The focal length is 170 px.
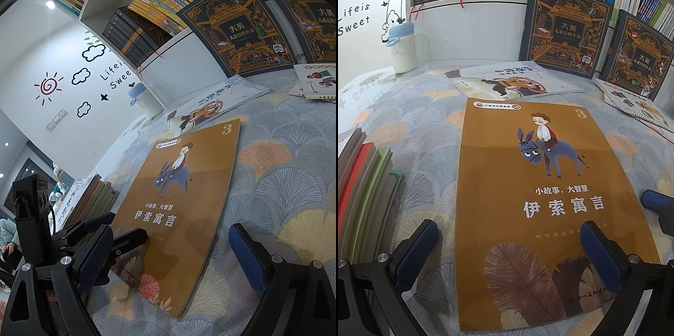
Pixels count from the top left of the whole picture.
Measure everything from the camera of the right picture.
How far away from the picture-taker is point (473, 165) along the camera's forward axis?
0.14 metres

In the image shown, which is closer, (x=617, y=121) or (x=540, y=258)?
(x=540, y=258)

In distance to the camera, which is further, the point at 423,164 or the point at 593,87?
the point at 593,87

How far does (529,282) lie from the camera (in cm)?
8.8

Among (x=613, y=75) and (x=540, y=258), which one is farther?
(x=613, y=75)

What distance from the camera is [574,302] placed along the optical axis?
78 mm

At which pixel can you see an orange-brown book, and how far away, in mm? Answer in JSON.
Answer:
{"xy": [538, 198], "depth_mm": 126}

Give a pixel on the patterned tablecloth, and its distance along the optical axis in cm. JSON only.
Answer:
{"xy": [420, 143], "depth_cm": 15.8}

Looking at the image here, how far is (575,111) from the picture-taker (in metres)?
0.21

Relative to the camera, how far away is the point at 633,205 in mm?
127

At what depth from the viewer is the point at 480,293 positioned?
3.22 inches

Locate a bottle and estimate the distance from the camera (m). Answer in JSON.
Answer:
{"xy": [403, 51], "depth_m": 0.285}

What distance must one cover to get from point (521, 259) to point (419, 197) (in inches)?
3.45

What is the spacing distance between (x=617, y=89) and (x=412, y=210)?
47.4 cm

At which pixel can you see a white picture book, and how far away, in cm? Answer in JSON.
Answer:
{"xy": [515, 78], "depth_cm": 28.3}

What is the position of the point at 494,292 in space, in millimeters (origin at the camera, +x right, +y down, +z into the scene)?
(-7, 74, 83)

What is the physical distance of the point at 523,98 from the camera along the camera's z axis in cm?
23.2

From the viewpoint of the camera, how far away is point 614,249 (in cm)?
6.7

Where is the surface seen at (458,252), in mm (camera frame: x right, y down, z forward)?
(-30, 54, 97)

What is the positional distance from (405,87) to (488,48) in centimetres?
24.4

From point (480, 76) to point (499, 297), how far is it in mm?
319
